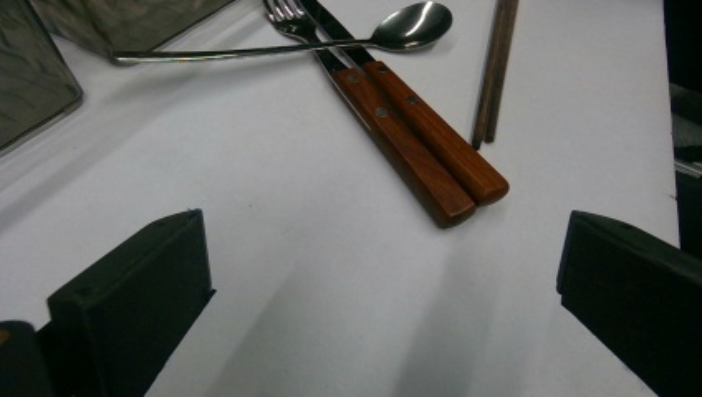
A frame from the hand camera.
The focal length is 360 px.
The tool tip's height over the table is 26 mm.
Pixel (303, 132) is 0 mm above the table.
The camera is 122 mm above the table.
